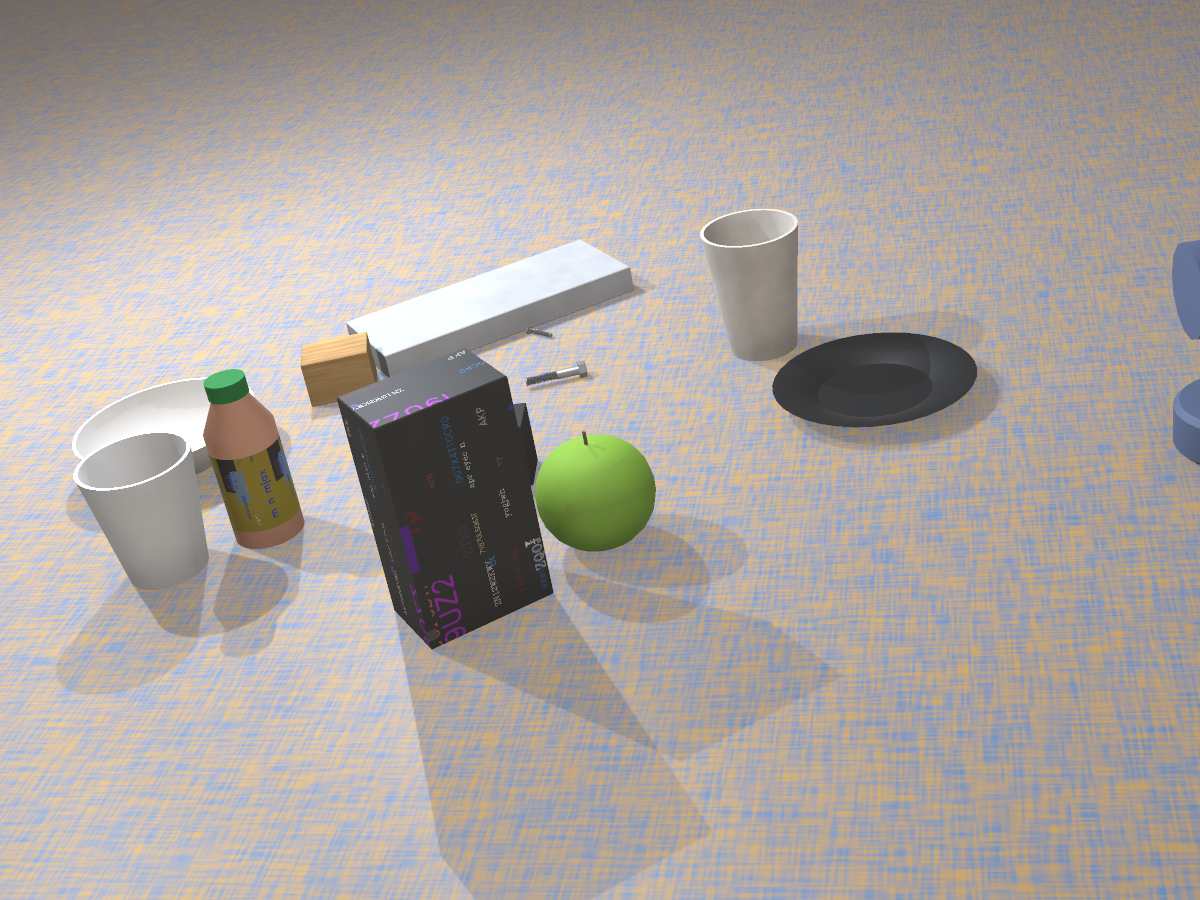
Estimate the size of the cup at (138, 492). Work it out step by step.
Physical size ~ 11.6 cm
Edges: (127, 436), (158, 589)
Apparent size = sqrt((158 - 127)**2 + (589 - 436)**2) = 156 px
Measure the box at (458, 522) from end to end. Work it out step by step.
Physical size ~ 17.5 cm
Edges: (416, 367), (486, 623)
Apparent size = sqrt((486 - 416)**2 + (623 - 367)**2) = 265 px
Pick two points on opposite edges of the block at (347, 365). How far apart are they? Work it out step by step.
Physical size ~ 6.1 cm
Edges: (304, 377), (373, 359)
Apparent size = sqrt((373 - 304)**2 + (377 - 359)**2) = 71 px
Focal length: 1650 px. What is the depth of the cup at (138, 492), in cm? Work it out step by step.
Distance from the camera = focal length * physical size / apparent size = 1650 * 11.6 / 156 = 122.7 cm
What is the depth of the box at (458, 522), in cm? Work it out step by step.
Distance from the camera = focal length * physical size / apparent size = 1650 * 17.5 / 265 = 109.0 cm
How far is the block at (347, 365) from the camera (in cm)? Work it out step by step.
Distance from the camera = focal length * physical size / apparent size = 1650 * 6.1 / 71 = 141.8 cm
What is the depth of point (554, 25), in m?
2.435
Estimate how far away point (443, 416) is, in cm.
101.7
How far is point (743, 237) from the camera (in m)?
1.374
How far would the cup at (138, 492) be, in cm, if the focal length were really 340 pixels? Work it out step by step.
Distance from the camera = focal length * physical size / apparent size = 340 * 11.6 / 156 = 25.3 cm
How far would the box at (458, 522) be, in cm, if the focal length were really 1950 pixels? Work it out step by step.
Distance from the camera = focal length * physical size / apparent size = 1950 * 17.5 / 265 = 128.8 cm
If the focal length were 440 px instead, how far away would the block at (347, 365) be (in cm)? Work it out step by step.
Distance from the camera = focal length * physical size / apparent size = 440 * 6.1 / 71 = 37.8 cm
